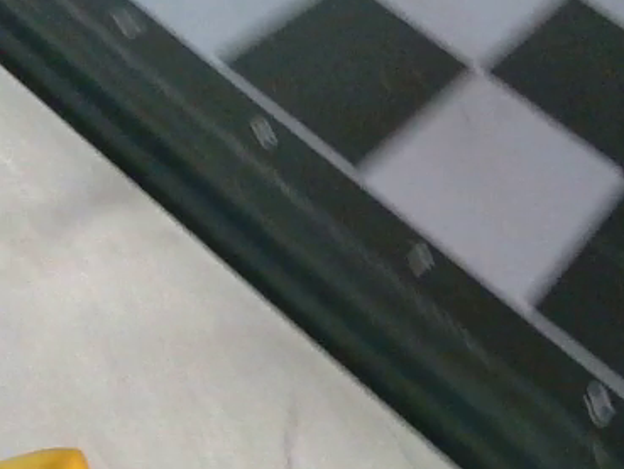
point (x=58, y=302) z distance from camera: 16 cm
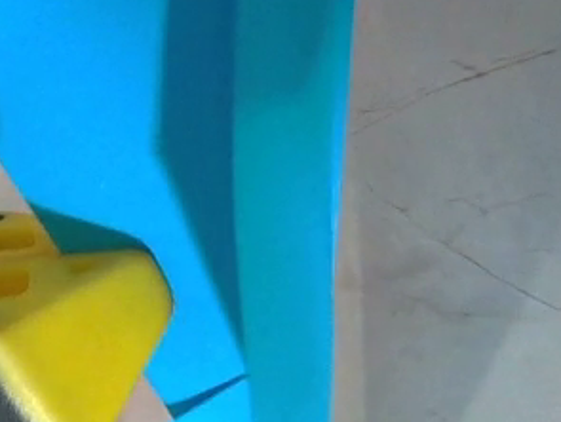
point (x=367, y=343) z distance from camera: 20 cm
